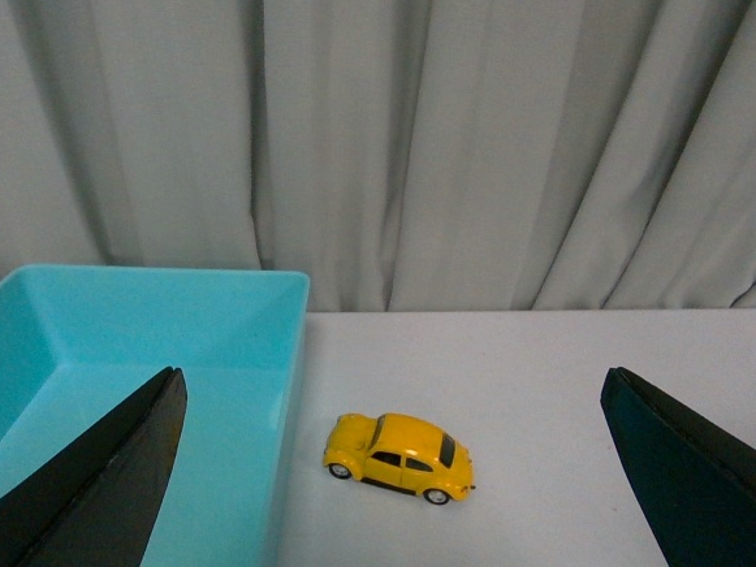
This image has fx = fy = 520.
What's the toy at pixel column 401, row 453's width? From the image, the width of the toy at pixel column 401, row 453 is estimated at 5.0 cm.
What's the camera's distance to the teal box? The range from the camera to the teal box is 46.1 cm.
How far is the toy at pixel column 401, row 453 from me, looking through this camera? The range from the camera to the toy at pixel column 401, row 453 is 34.7 cm.
What's the 3D distance the toy at pixel column 401, row 453 to the teal box at pixel column 63, row 340? The straight-line distance between the toy at pixel column 401, row 453 and the teal box at pixel column 63, row 340 is 31.5 cm.
